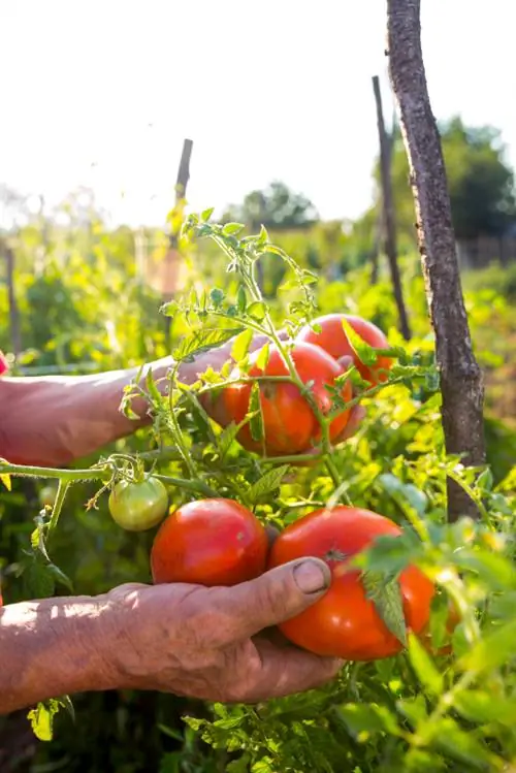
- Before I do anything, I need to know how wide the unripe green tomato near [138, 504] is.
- The unripe green tomato near [138, 504]: about 4.1cm.
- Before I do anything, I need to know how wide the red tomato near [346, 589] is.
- The red tomato near [346, 589]: about 10.3cm.
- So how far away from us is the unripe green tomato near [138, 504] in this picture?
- 87.3cm, roughly.
